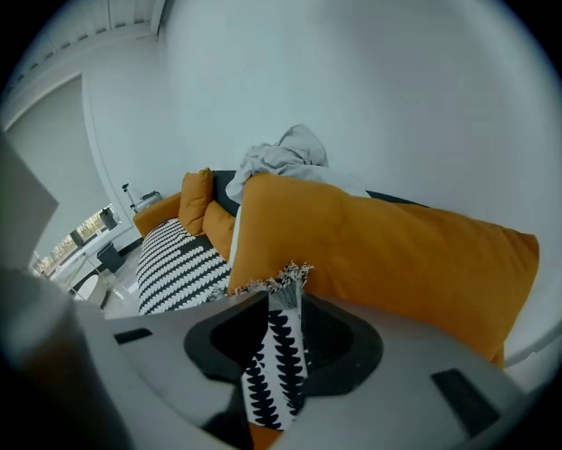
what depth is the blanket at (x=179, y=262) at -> ~20.9 in
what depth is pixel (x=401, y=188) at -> ~7.8 in
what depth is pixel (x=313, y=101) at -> ~9.1 in
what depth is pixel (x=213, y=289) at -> ~16.1 in
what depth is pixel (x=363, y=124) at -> ~7.7 in
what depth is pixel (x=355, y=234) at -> ~4.9 in
